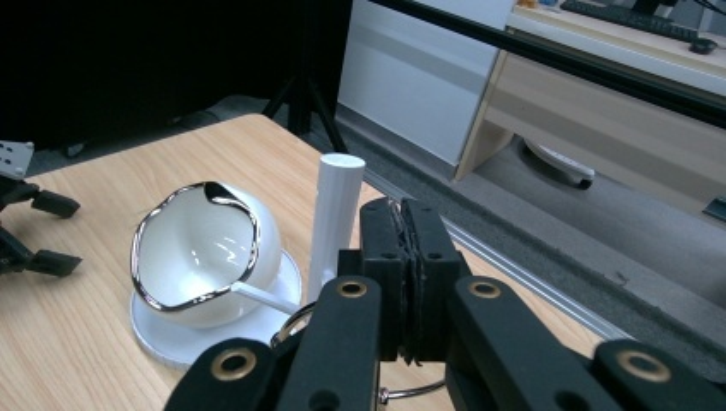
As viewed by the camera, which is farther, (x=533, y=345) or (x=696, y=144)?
(x=696, y=144)

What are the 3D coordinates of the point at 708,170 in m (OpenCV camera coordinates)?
(1.046, -0.105, 1.119)

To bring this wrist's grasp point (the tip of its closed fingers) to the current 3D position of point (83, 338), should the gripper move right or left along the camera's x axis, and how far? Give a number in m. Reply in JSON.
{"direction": "left", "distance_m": 0.268}

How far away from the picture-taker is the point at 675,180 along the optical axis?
118.0 centimetres

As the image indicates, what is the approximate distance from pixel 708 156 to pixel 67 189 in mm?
1555

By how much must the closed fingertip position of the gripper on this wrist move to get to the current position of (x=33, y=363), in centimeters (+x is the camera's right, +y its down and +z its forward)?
(-29.4, 13.1, 20.8)

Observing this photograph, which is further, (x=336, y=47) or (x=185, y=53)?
(x=336, y=47)

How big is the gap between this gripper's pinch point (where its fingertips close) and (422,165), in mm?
1691

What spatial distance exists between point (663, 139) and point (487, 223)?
630 millimetres

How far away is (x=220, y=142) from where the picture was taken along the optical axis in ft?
2.030

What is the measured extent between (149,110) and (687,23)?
2.099 meters

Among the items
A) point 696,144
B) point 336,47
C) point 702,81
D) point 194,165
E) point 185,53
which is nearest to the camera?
point 194,165

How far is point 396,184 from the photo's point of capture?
5.387 feet

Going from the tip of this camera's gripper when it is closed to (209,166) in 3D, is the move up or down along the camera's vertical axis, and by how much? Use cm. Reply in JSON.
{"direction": "up", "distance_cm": 6.5}

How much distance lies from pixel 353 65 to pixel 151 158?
1.419m

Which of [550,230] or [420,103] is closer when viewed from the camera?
[550,230]

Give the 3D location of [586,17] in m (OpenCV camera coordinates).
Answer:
(0.783, -0.654, 1.290)

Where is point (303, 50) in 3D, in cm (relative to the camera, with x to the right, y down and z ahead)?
(-23.5, -62.3, 149.6)

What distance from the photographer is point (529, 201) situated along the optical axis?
1673mm

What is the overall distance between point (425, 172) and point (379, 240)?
66.30 inches

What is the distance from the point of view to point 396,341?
0.082 meters

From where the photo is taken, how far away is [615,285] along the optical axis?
135.2 cm

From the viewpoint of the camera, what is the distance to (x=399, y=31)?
61.87 inches

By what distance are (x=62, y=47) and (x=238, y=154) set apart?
39.84 inches

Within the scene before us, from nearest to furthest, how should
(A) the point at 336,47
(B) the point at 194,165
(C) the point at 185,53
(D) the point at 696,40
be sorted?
1. (B) the point at 194,165
2. (D) the point at 696,40
3. (C) the point at 185,53
4. (A) the point at 336,47

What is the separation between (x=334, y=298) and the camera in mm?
68

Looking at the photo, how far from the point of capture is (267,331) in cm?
36.1
